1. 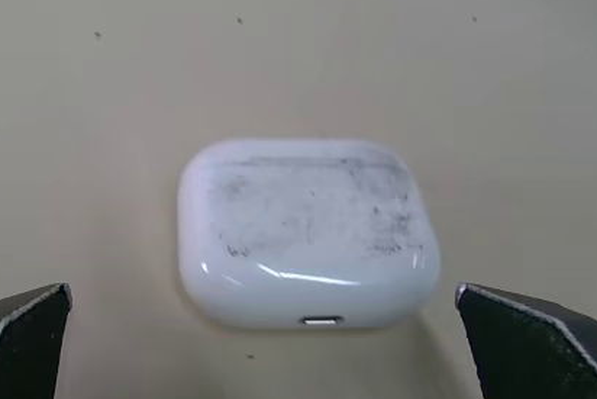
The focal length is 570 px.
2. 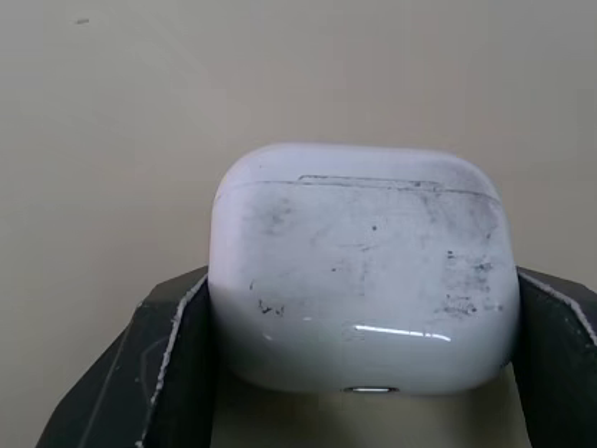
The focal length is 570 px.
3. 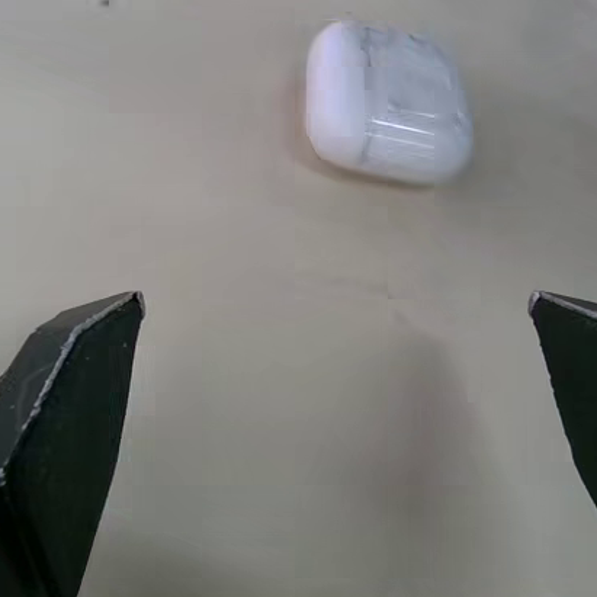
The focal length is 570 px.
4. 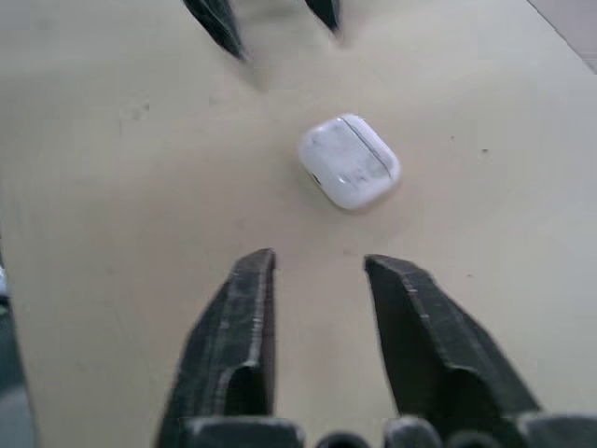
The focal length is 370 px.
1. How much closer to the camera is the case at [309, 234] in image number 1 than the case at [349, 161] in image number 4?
89 millimetres
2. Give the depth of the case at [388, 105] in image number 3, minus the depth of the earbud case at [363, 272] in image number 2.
60 millimetres
